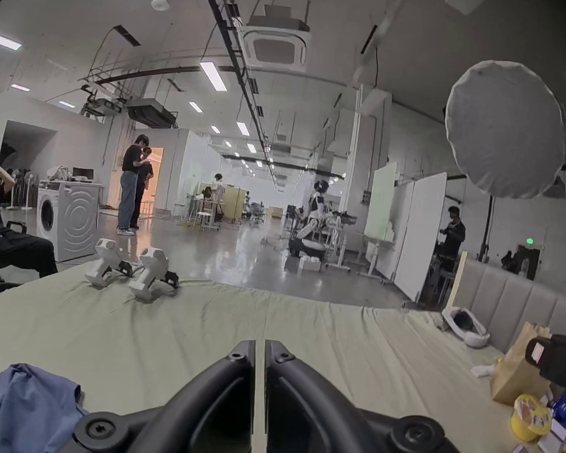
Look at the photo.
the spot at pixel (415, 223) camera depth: 3061 millimetres
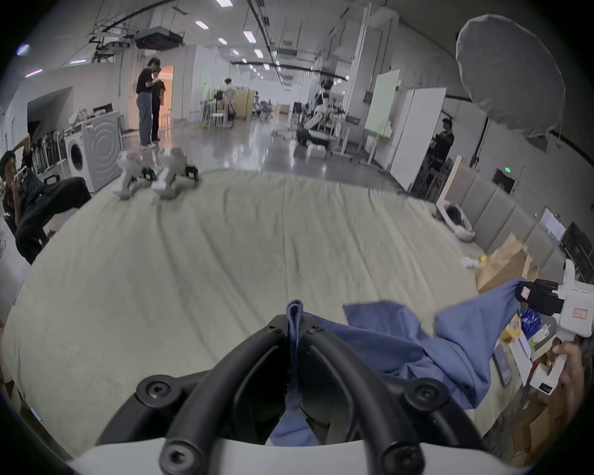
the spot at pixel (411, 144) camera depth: 2450 millimetres
